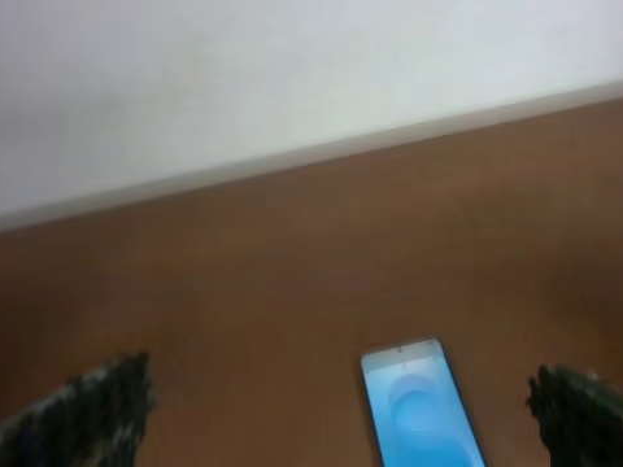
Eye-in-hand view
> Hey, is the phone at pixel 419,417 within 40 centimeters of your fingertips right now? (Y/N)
Y
